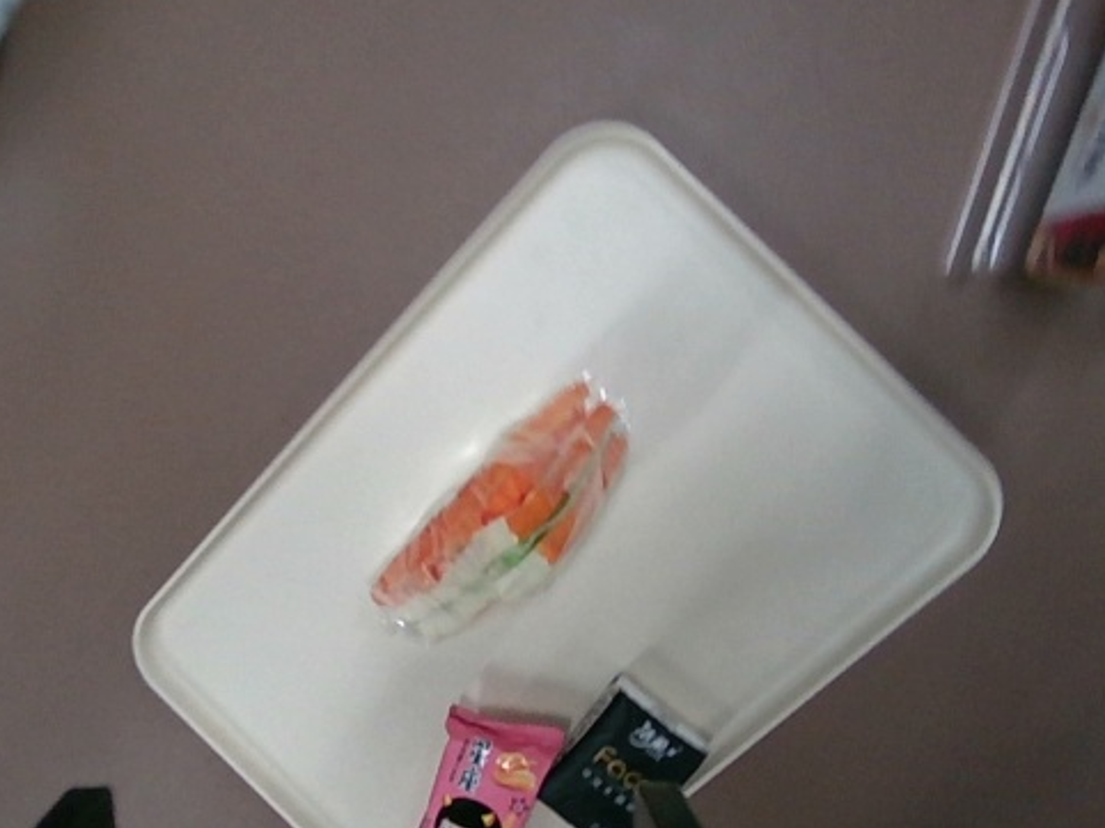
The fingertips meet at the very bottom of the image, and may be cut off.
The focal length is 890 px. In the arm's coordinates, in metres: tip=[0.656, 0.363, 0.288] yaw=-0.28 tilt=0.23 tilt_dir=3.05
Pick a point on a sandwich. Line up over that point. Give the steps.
Sandwich: at (505, 514)
Where the gripper would land: (526, 543)
Offset right in the picture ~ -0.009 m
Offset up in the picture ~ 0.010 m
Picture right, in the arm's axes = (cos(yaw), sin(yaw)) = (cos(-0.28), sin(-0.28)) = (0.961, -0.276)
Picture up, in the arm's axes = (-sin(yaw), cos(yaw)) = (0.276, 0.961)
Move = offset right * picture right + offset up * picture up = -0.009 * (0.961, -0.276) + 0.010 * (0.276, 0.961) = (-0.006, 0.012) m
Target = tip + move = (0.656, 0.363) + (-0.006, 0.012) = (0.650, 0.375) m
Length of the move = sqrt((-0.006)**2 + 0.012**2) = 0.013 m
Lined up already (within 0.02 m)? 0.013 < 0.02, so yes
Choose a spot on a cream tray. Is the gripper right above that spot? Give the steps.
Cream tray: at (773, 491)
Where the gripper would land: (526, 543)
Offset right in the picture ~ 0.103 m
Offset up in the picture ~ 0.004 m
Picture right, in the arm's axes = (cos(yaw), sin(yaw)) = (cos(-0.28), sin(-0.28)) = (0.961, -0.276)
Picture up, in the arm's axes = (-sin(yaw), cos(yaw)) = (0.276, 0.961)
Move = offset right * picture right + offset up * picture up = 0.103 * (0.961, -0.276) + 0.004 * (0.276, 0.961) = (0.100, -0.025) m
Target = tip + move = (0.656, 0.363) + (0.100, -0.025) = (0.756, 0.338) m
Length of the move = sqrt(0.100**2 + (-0.025)**2) = 0.103 m
Lined up (within 0.02 m)? 0.103 >= 0.02, so no
